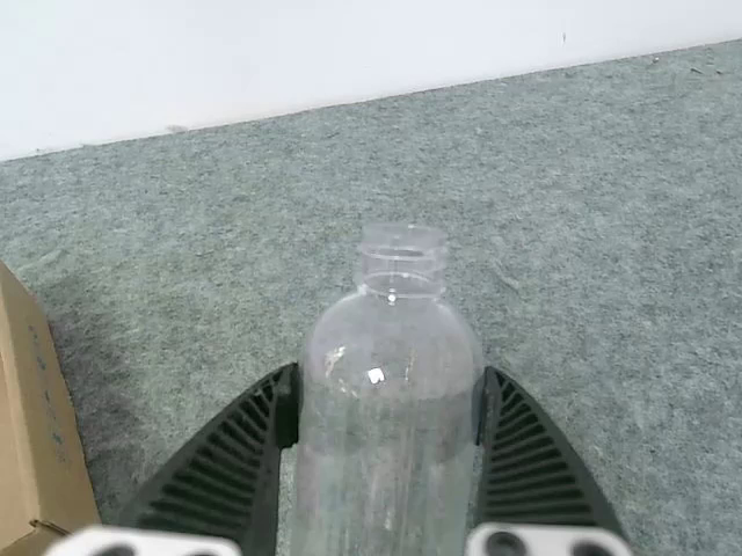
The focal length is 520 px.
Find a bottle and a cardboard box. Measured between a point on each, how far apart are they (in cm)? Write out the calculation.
Bottle: pixel (413, 458), depth ≈ 12.6 cm
Cardboard box: pixel (48, 498), depth ≈ 16.6 cm
Gap in the image plane ≈ 11.5 cm
Depth gap = 16.6 - 12.6 = 4.0 cm
Distance = √(gap in the image plane² + depth gap²) = √(11.5² + 4.0²) = 12.2 cm
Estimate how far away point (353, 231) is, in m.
0.298
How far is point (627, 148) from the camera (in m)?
0.322
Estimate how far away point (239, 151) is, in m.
0.350
